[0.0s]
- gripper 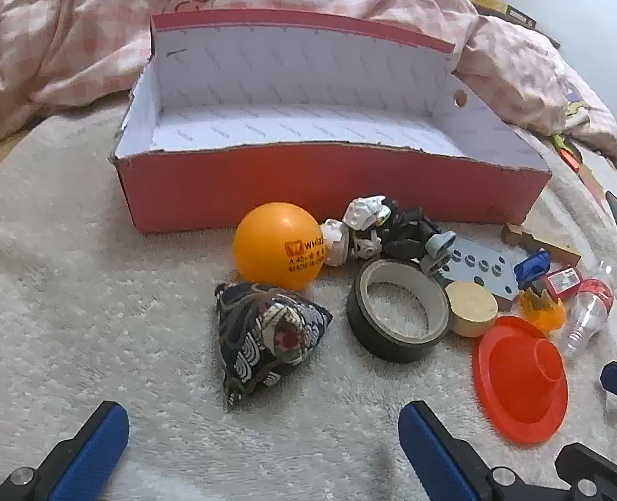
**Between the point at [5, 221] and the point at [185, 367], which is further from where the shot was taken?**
The point at [5, 221].

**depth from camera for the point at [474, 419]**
5.1 inches.

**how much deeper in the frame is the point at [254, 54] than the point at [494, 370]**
4.4 inches.

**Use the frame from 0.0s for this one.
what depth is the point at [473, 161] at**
7.0 inches.

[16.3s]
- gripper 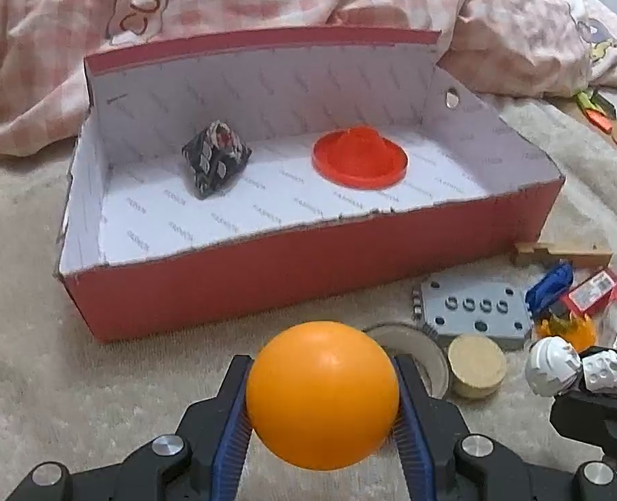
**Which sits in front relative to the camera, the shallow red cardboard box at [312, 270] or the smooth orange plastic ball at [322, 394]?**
The smooth orange plastic ball.

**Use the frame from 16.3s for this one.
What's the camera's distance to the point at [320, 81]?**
12.2 inches.

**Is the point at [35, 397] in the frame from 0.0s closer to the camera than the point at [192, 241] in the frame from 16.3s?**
Yes.

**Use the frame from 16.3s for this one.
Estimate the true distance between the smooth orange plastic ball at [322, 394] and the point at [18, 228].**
10.3 inches.

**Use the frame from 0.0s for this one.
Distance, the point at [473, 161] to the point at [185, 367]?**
7.2 inches.

